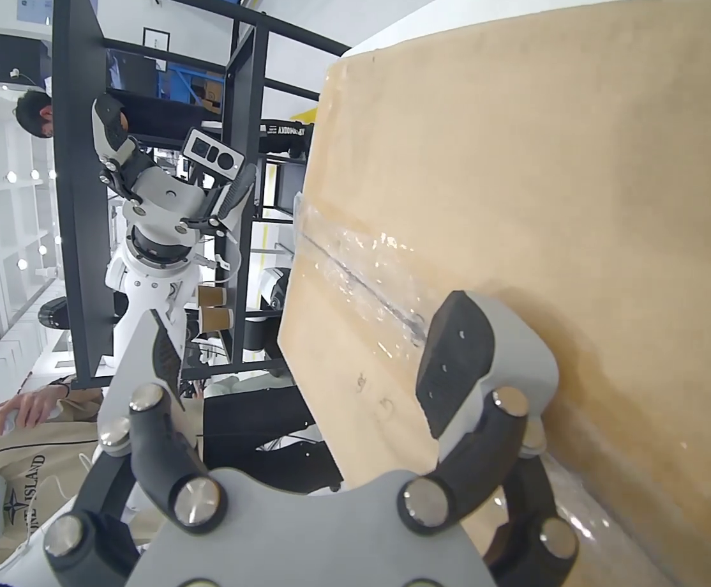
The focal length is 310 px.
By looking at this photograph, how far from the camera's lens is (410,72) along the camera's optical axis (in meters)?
0.141

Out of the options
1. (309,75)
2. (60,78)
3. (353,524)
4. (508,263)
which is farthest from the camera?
(309,75)

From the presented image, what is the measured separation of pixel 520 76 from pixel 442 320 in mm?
84

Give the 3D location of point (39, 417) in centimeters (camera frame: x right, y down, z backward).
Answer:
(-74.9, 29.9, -65.3)

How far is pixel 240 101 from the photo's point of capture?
2.204 ft

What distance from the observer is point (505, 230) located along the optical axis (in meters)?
0.110

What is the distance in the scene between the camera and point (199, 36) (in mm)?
2698

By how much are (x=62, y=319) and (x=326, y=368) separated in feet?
5.714

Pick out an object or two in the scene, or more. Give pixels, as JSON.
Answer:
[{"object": "clear tape", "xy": [367, 273]}]

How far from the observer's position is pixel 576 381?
0.312 feet

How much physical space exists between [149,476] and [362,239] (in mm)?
144

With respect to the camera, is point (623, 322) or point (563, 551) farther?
point (623, 322)

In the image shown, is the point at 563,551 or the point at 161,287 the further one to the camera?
the point at 161,287

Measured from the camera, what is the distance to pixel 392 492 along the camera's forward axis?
0.060 m

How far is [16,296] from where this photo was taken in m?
3.644

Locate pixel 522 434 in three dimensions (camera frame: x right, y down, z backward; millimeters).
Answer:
(38, 33, -75)

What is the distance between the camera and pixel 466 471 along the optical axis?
67mm

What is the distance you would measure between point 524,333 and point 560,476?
4.9cm
